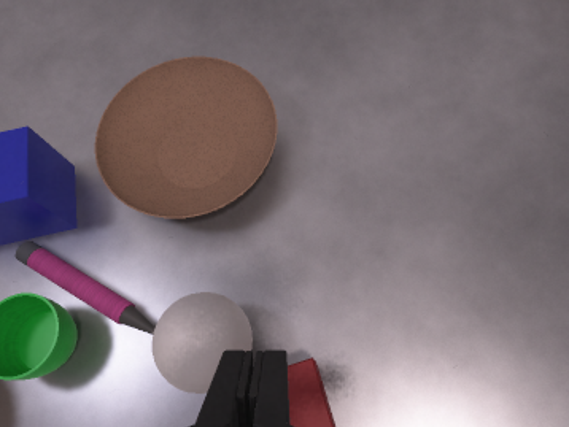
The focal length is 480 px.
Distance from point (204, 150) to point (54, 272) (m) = 0.138
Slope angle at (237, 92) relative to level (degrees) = 40
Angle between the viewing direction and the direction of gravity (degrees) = 22
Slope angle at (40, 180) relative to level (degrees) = 90
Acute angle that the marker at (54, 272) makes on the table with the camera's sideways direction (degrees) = 31
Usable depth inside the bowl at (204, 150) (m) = 0.031
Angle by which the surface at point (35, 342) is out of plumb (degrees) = 90
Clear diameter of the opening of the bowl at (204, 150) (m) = 0.132
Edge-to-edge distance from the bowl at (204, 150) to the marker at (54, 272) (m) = 0.058
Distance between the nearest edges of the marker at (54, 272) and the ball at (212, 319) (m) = 0.010
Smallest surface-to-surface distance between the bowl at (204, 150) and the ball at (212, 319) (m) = 0.053
